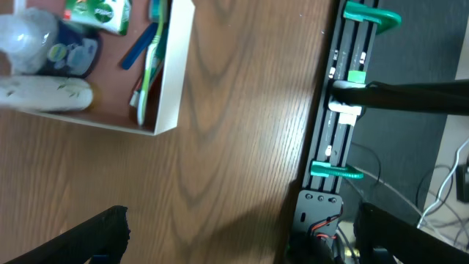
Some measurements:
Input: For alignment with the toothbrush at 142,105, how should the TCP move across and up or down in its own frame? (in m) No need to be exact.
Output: left by 0.14 m; down by 0.05 m
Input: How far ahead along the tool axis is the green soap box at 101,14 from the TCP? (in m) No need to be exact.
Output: 0.31 m
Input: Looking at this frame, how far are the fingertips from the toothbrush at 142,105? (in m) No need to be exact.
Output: 0.30 m
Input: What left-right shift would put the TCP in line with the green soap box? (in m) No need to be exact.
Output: left by 0.20 m
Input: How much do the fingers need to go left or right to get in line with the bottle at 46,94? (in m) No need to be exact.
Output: left by 0.22 m
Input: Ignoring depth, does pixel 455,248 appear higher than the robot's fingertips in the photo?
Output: no
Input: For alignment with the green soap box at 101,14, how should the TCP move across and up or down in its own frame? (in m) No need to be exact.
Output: left by 0.20 m; up by 0.08 m
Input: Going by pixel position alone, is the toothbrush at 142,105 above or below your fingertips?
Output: above
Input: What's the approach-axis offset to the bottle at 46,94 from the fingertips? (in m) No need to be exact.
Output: 0.19 m
